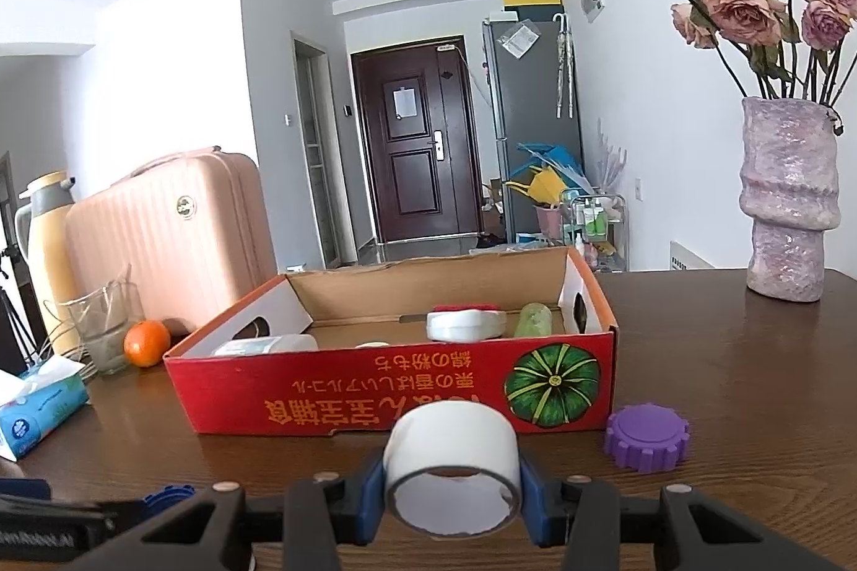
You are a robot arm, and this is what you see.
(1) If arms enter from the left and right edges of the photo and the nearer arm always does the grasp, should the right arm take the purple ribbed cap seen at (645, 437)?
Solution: yes
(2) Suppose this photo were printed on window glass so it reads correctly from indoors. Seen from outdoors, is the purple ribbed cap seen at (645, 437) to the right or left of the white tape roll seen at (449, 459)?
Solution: left
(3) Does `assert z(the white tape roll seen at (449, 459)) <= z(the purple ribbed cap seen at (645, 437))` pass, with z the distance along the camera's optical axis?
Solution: yes
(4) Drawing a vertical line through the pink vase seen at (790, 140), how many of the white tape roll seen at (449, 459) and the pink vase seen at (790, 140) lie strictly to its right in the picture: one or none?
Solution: none
